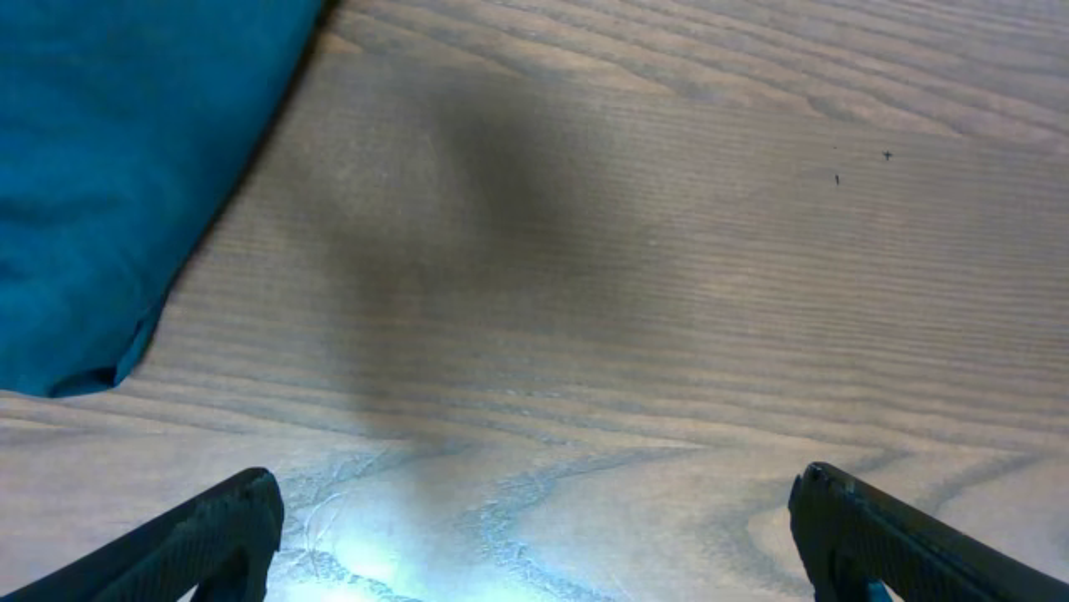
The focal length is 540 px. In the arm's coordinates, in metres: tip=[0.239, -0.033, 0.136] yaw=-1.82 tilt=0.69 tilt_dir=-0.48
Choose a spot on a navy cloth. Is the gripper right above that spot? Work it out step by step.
Navy cloth: pixel (142, 81)
Spot straight below the gripper: (470, 448)
Gap right in the picture ≈ -0.131 m
Gap up in the picture ≈ 0.135 m
Picture right, in the arm's axes = (cos(yaw), sin(yaw)) = (cos(-1.82), sin(-1.82)) = (-0.247, -0.969)
Picture up, in the arm's axes = (-sin(yaw), cos(yaw)) = (0.969, -0.247)
Move = gap right * picture right + gap up * picture up = -0.131 * (-0.247, -0.969) + 0.135 * (0.969, -0.247) = (0.163, 0.094) m
New position = tip + move = (0.239, -0.033) + (0.163, 0.094) = (0.402, 0.061) m
Length of the move = sqrt(0.163^2 + 0.094^2) = 0.188 m
Lined up (within 0.02 m)? 0.188 >= 0.02, so no
